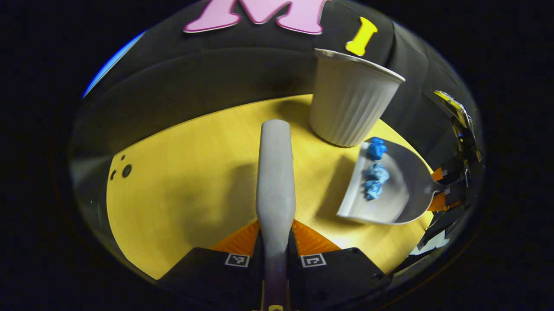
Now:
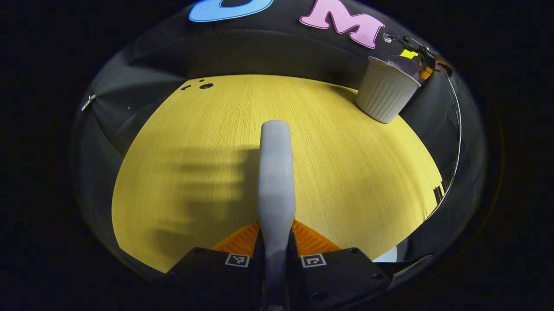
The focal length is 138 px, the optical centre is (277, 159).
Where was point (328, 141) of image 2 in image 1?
hidden
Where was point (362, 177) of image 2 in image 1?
hidden
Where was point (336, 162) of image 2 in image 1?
hidden
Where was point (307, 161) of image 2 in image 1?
hidden
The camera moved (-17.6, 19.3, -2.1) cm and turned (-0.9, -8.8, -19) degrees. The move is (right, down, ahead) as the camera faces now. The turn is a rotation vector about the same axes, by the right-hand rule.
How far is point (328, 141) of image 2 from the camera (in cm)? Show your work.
Same point in image 1: hidden, so can't triangulate
Depth by eye ~ 29.3 cm
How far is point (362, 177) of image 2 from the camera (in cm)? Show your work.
Same point in image 1: hidden, so can't triangulate
Depth by eye ~ 24.5 cm
